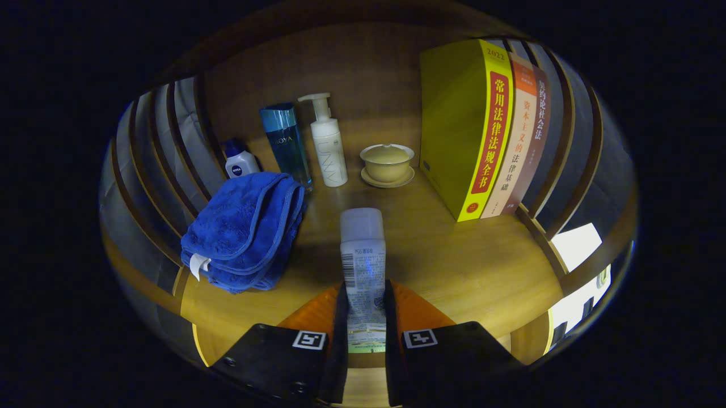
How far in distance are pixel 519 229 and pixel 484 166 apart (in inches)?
5.46

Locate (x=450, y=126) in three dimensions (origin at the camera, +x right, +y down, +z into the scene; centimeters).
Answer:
(10.6, -12.6, 19.8)

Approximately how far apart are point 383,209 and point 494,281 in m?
0.19

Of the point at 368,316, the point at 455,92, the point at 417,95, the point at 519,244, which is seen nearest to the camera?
the point at 368,316

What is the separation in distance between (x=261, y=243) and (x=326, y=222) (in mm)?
105

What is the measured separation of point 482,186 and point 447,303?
0.16 meters

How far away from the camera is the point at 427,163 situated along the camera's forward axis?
30.8 cm

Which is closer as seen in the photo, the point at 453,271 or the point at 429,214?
the point at 453,271

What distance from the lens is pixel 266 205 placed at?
189 mm

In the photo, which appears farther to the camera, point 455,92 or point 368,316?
point 455,92

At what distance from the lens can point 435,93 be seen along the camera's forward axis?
0.20 metres

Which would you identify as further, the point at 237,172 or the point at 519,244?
the point at 237,172

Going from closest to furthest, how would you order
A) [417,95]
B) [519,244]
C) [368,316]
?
[368,316] → [519,244] → [417,95]

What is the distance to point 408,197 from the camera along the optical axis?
0.946 feet

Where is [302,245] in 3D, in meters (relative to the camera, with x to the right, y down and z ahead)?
(-0.085, 0.051, 0.227)

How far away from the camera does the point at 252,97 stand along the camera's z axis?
0.21 meters

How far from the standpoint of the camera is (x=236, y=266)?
0.15 m

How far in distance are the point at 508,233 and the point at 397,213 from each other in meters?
0.17

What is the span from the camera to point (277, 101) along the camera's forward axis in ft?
0.74

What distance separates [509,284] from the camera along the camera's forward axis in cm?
15.0

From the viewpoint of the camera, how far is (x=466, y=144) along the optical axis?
176 mm

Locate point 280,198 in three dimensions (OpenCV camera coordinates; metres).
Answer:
(-0.099, -0.017, 0.195)

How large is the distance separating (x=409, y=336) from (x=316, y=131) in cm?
29.1
